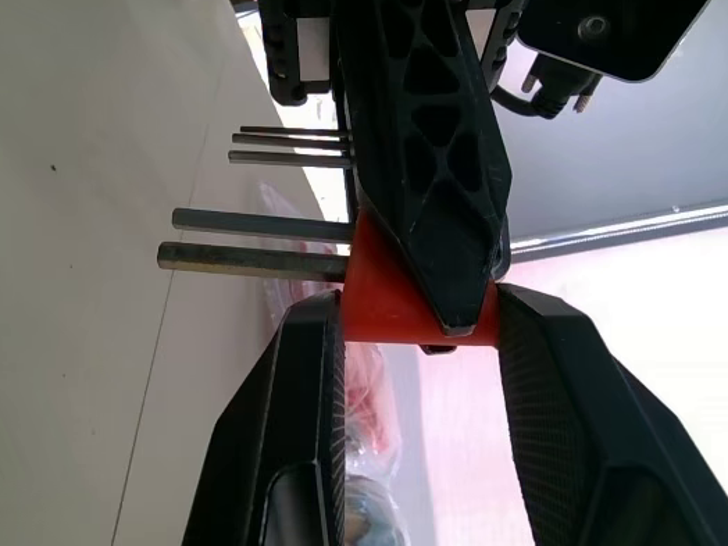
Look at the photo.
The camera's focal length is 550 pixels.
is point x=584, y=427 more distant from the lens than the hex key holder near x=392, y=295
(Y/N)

N

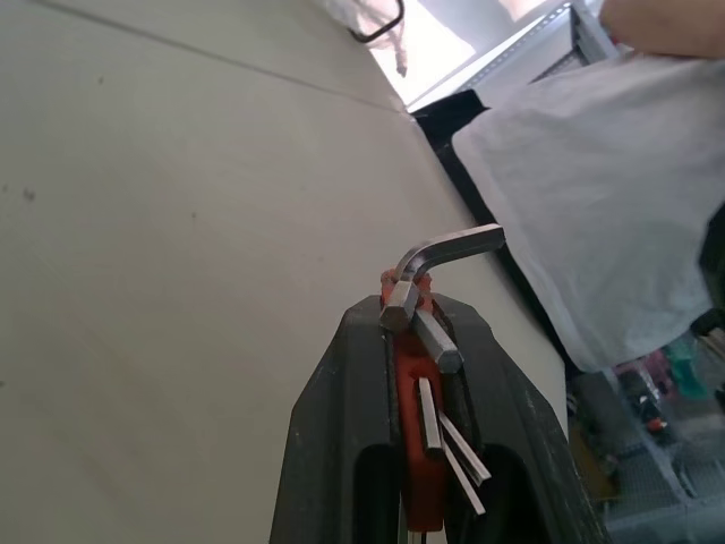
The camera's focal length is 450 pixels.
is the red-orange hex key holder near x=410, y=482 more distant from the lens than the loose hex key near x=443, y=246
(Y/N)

N

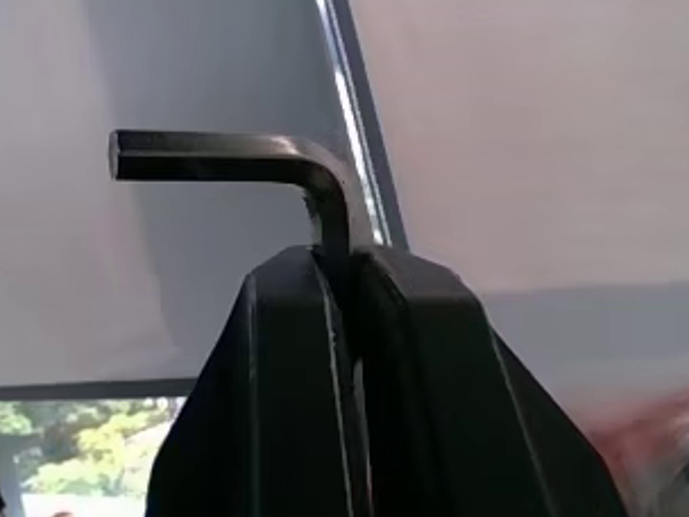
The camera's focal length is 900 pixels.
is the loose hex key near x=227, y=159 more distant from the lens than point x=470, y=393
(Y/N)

Y

